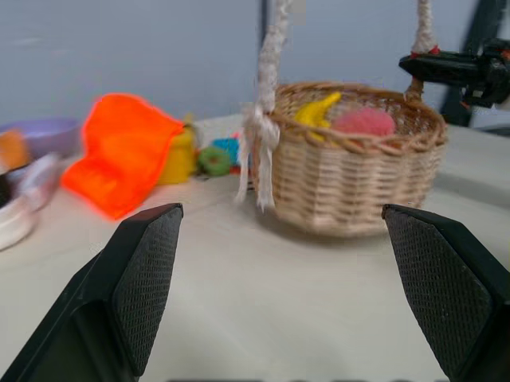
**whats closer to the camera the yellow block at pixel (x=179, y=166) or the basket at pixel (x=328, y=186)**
The basket is nearer.

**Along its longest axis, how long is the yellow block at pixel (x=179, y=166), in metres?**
About 0.083 metres.

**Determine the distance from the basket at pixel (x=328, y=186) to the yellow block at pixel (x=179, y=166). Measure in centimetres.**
Around 25.8 centimetres.

